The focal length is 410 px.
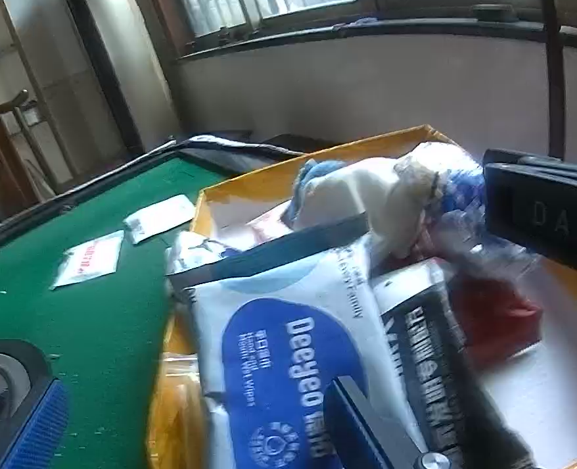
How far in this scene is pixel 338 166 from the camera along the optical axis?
0.906 feet

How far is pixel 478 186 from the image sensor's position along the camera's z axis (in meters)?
0.214

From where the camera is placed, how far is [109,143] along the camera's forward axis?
7.271ft

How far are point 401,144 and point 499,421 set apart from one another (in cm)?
30.8

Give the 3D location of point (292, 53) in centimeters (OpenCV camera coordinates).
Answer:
(4.2, -64.5, 136.1)

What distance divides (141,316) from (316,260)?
0.671ft

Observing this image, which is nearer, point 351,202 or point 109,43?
point 351,202

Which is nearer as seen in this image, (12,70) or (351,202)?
(351,202)

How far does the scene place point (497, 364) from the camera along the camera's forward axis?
0.651 feet

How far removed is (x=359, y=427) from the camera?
0.296 ft

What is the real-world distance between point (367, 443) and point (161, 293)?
28.3 cm

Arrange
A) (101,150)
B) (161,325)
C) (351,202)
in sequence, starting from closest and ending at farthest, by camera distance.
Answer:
(351,202)
(161,325)
(101,150)

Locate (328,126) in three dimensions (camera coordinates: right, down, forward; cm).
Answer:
(15.4, -38.6, 143.4)

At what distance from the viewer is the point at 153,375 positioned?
252 millimetres

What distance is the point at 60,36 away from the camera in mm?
1862

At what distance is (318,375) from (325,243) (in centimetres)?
5.9

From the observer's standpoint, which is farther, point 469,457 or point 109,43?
point 109,43

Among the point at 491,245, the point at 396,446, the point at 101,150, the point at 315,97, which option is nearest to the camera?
the point at 396,446

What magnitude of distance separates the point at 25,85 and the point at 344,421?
96.87 inches

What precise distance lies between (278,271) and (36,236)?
52.4 cm

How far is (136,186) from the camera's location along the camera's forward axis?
0.598 metres

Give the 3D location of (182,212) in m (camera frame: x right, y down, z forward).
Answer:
(-0.124, -0.027, 0.467)

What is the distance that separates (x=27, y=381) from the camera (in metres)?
0.260
